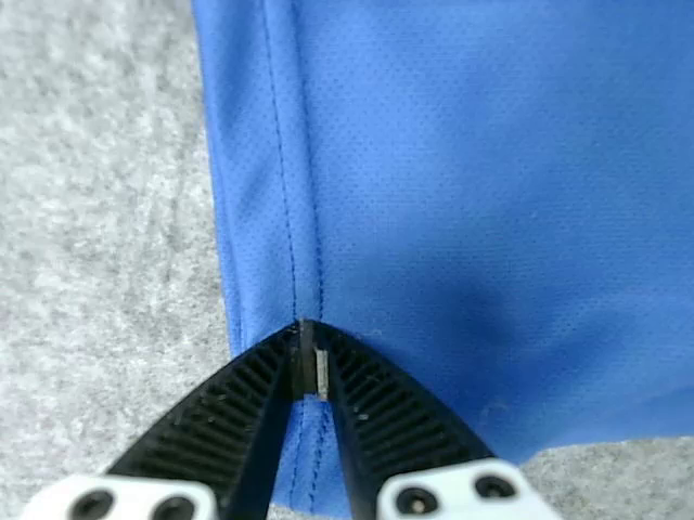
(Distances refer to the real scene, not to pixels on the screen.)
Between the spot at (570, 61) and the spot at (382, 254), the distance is 5 centimetres.
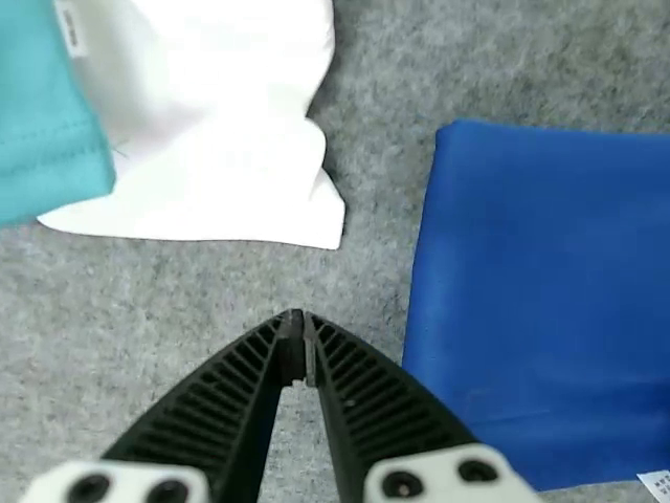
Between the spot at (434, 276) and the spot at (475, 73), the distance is 7 centimetres.
